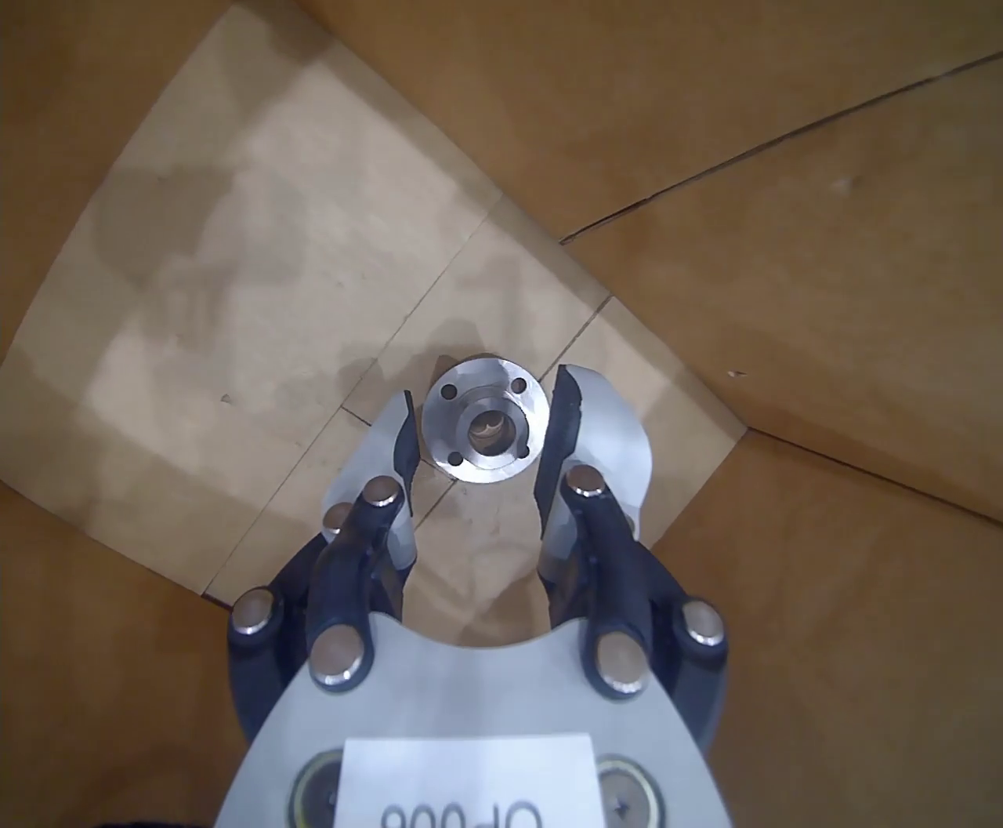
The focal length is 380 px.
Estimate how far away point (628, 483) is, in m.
0.095
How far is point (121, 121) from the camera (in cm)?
11.3
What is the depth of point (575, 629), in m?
0.061
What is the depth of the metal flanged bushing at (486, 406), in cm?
16.3
